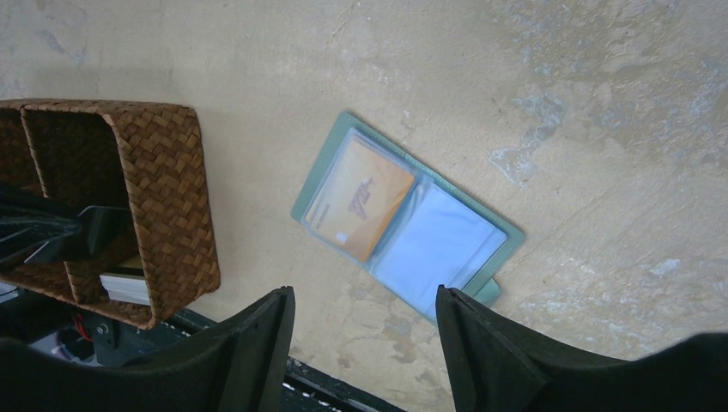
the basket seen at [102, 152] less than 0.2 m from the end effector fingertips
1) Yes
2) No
2) No
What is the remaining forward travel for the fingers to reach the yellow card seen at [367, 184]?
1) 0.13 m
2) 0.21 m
1) 0.13 m
